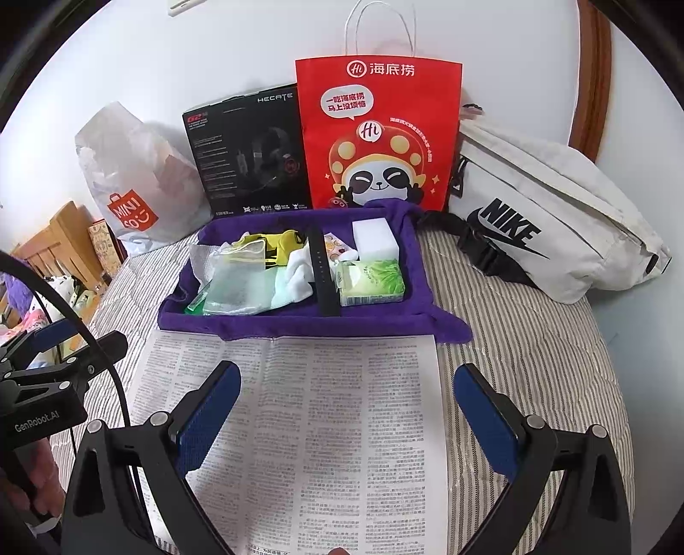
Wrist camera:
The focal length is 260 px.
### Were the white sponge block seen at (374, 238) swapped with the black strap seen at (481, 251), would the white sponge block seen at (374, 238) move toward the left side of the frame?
no

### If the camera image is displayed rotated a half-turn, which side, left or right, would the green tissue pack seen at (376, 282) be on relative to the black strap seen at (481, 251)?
right

